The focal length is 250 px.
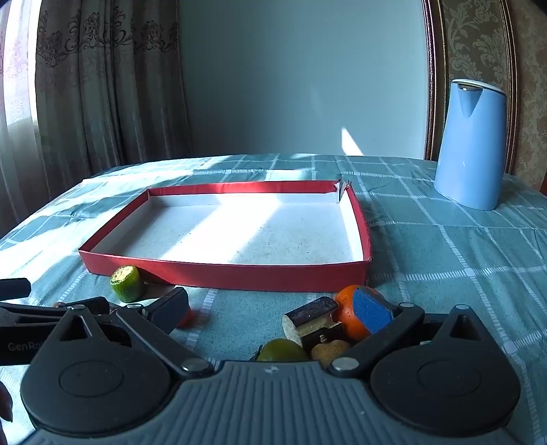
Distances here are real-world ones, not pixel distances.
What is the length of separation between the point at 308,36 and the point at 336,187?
95.8 centimetres

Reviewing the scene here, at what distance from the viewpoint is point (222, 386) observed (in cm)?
4.9

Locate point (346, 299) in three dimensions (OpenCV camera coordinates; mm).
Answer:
(56, 52, 177)

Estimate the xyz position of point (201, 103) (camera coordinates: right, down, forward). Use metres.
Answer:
(-0.375, -0.683, 1.250)

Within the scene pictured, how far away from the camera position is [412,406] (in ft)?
0.12

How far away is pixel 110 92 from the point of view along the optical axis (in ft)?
2.79

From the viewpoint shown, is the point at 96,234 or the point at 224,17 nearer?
the point at 96,234

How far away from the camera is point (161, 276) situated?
0.24m

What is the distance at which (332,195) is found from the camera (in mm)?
373

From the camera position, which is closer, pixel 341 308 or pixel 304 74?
pixel 341 308

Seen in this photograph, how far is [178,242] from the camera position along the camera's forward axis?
310mm

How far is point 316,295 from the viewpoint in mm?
223

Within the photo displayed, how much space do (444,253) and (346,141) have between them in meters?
0.92

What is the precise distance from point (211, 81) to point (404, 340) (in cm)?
141.4

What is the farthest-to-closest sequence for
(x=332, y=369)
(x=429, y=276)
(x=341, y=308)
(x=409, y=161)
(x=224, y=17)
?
(x=224, y=17)
(x=409, y=161)
(x=429, y=276)
(x=341, y=308)
(x=332, y=369)

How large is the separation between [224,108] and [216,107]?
0.05 meters

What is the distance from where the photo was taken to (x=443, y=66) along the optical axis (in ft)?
2.13

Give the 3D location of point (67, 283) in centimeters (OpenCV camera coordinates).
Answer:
(-25.3, 6.9, 24.0)

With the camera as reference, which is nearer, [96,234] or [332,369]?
[332,369]

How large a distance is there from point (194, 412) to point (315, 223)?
30.6cm

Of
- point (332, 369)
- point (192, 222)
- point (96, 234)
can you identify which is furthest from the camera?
point (192, 222)

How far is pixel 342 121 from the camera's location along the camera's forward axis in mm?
1032

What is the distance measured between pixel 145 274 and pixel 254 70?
45.74 inches
